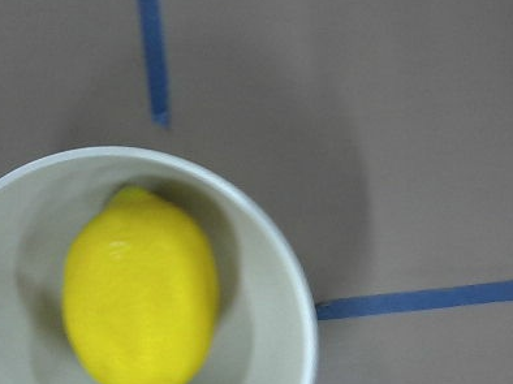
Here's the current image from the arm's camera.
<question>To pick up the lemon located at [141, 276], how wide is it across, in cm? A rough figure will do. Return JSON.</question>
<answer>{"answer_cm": 7}</answer>
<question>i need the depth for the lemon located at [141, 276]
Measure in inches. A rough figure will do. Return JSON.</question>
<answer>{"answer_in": 9}</answer>
